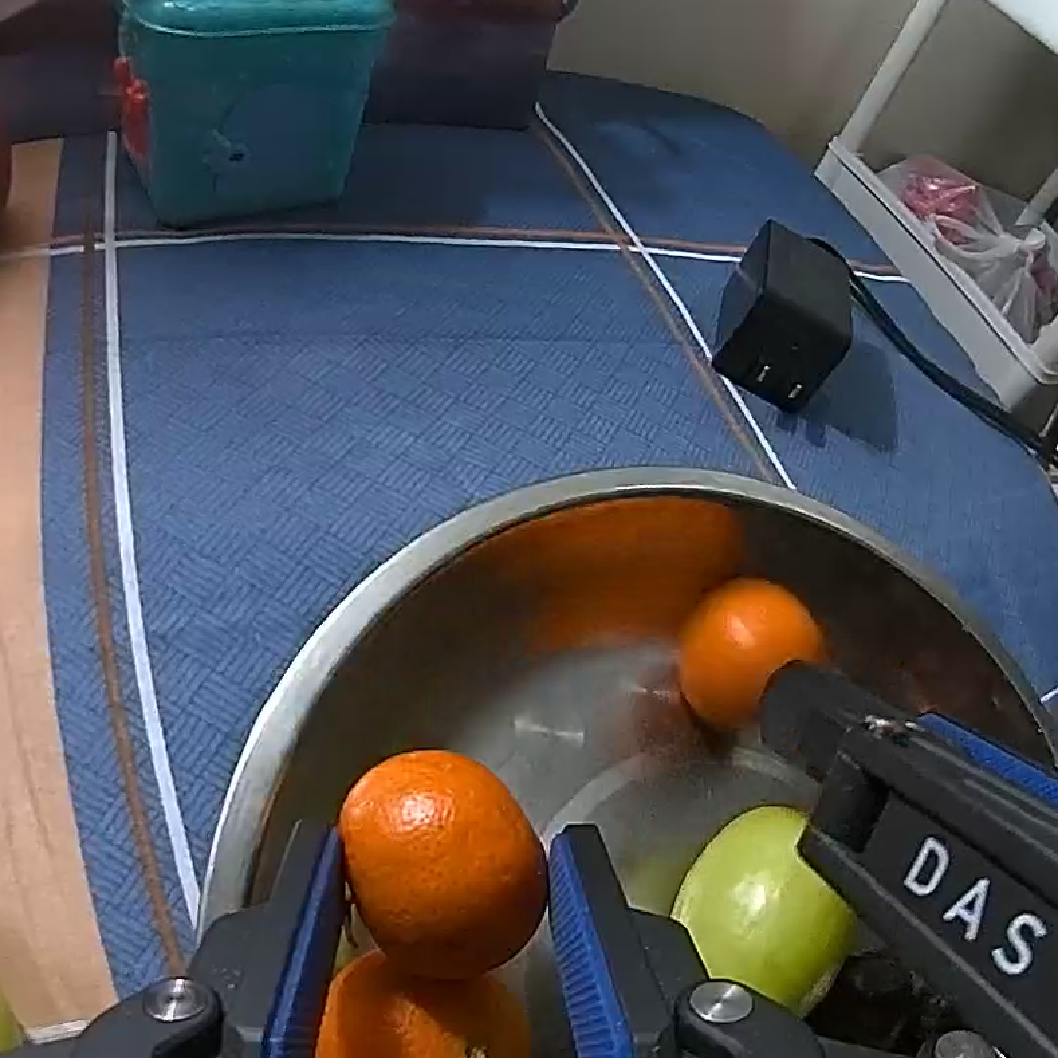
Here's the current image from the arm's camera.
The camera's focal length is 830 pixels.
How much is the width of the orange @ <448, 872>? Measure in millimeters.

27 mm

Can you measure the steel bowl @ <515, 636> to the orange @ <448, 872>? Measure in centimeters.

They're about 8.4 cm apart.

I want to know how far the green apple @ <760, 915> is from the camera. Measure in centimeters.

Maybe 14.2 cm.

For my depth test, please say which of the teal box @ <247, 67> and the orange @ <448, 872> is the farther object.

The teal box is farther.

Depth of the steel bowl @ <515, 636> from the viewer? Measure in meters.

Somewhere near 0.186 m.

